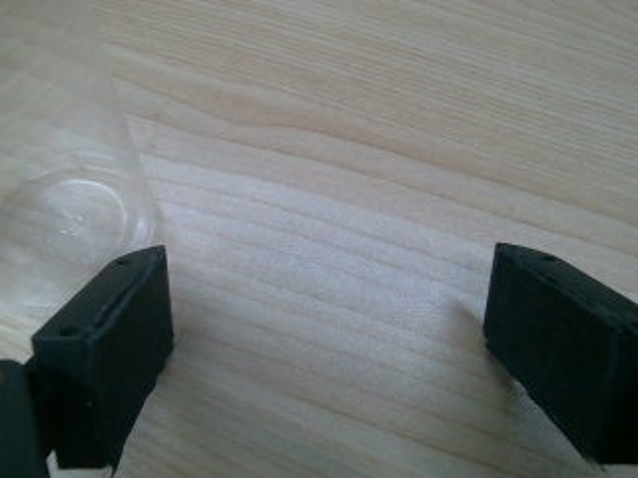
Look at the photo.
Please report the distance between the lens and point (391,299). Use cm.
10.8 cm
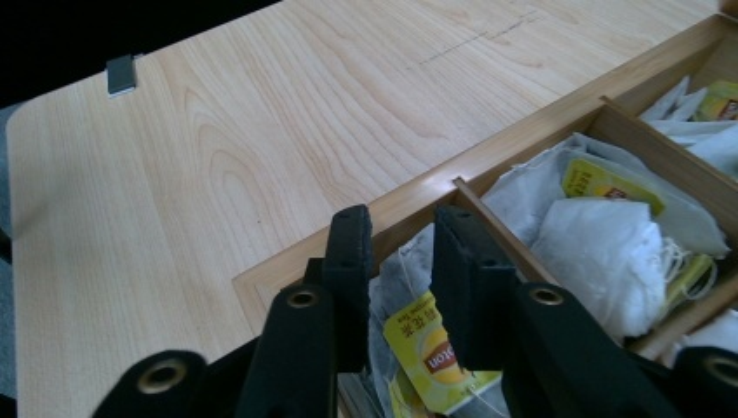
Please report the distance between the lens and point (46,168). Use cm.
25.7 cm
